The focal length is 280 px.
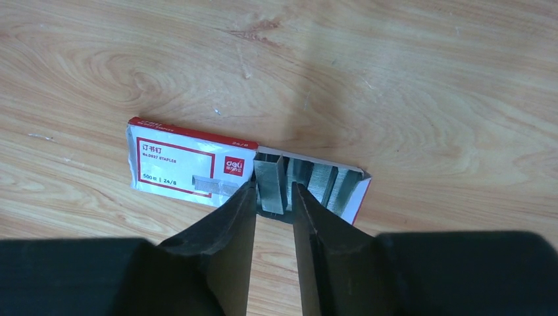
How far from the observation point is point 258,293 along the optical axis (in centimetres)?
19.5

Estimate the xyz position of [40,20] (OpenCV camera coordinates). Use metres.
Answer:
(-0.116, -0.067, 0.138)

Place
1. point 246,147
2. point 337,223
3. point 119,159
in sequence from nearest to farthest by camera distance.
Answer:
1. point 337,223
2. point 246,147
3. point 119,159

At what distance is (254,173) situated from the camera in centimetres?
14.7

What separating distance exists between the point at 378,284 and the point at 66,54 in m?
0.18

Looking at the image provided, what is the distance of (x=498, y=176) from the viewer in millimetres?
142

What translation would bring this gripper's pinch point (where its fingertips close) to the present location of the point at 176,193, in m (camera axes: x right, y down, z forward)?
(-0.050, 0.003, 0.009)

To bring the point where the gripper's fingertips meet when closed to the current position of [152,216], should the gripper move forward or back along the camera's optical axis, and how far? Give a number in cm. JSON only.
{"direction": "forward", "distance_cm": 2.9}

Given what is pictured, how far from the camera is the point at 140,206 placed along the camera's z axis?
0.18 metres

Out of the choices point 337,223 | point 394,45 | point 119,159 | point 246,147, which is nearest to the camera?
point 337,223

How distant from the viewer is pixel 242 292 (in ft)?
0.31

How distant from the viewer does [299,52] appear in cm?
13.0

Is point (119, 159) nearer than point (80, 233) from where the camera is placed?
Yes

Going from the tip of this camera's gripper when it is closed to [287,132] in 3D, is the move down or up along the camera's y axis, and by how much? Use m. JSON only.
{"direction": "up", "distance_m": 0.030}

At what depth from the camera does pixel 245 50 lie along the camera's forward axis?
0.13 metres

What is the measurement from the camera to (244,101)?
0.467ft

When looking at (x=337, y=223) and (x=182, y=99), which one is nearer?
(x=337, y=223)

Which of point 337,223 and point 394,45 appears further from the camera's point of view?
point 394,45

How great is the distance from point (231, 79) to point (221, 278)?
10.0cm

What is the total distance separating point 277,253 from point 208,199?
57 mm

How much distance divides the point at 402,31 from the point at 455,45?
24 millimetres

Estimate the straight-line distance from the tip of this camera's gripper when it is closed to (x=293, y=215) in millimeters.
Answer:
20

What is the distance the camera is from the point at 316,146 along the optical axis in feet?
0.48

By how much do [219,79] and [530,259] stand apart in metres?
0.13

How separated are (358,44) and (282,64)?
0.04 m

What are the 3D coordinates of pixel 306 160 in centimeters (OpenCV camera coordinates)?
(1.6, 0.2, 14.6)

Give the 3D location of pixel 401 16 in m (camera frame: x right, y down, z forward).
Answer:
(0.054, -0.060, 0.119)
